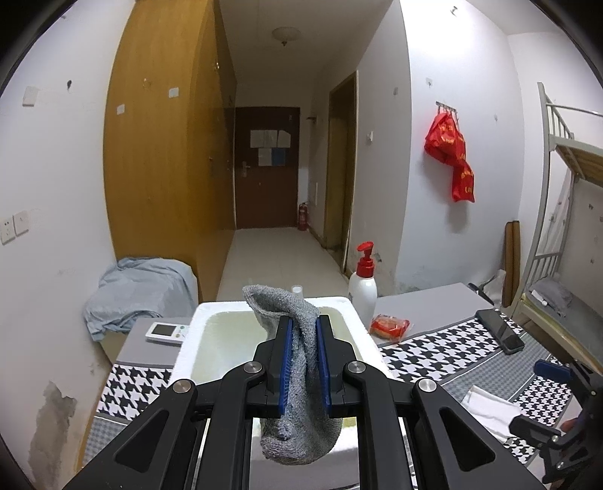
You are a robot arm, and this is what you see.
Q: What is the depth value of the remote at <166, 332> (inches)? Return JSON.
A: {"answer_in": 15.3}
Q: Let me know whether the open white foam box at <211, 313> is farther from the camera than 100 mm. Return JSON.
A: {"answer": true}
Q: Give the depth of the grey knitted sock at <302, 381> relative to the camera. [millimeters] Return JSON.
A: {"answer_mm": 88}
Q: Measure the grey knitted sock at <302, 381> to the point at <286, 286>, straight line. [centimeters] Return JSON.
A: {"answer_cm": 206.1}
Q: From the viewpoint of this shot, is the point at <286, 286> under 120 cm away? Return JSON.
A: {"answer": false}
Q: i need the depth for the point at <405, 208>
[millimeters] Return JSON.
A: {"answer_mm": 1304}
